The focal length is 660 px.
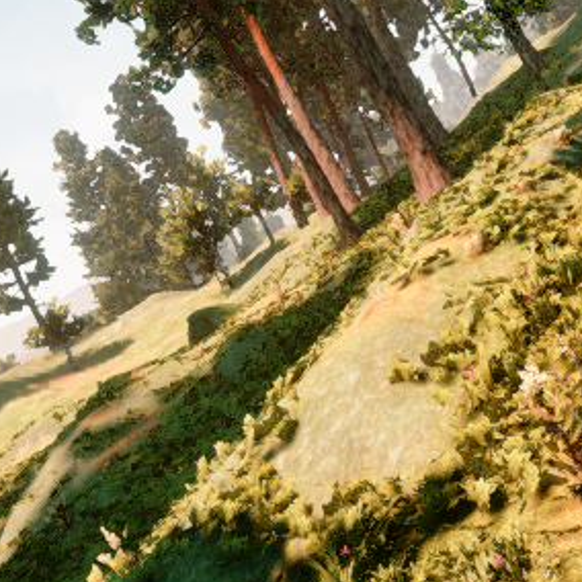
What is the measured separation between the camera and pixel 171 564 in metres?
6.43

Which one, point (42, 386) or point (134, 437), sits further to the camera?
point (42, 386)

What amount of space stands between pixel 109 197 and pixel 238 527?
254 feet

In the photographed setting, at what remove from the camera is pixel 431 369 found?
5919 mm

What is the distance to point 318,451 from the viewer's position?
600 cm

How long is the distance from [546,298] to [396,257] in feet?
28.4

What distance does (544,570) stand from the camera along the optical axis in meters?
3.27

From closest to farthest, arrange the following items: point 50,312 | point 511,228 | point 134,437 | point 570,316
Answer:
point 570,316 < point 511,228 < point 134,437 < point 50,312

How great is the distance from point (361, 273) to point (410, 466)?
1513 centimetres

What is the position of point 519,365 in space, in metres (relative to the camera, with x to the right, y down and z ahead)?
(1.79, 0.56, 5.11)

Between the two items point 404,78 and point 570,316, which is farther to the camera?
point 404,78

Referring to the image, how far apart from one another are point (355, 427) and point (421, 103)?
3019cm

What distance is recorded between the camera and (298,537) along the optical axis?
5471 millimetres

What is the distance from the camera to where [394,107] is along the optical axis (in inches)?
855

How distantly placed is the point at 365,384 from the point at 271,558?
157cm

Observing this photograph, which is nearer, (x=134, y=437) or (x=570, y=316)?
(x=570, y=316)

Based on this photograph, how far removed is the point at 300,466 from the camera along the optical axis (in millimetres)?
6045

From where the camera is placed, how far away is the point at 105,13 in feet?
88.0

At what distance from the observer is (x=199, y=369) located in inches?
960

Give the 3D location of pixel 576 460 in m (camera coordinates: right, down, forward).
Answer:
(1.62, 0.93, 3.74)

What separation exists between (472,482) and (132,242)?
74924mm

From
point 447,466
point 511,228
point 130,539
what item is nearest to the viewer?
point 447,466

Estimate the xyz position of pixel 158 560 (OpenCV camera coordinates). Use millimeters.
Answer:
(-1187, 2441, 6810)
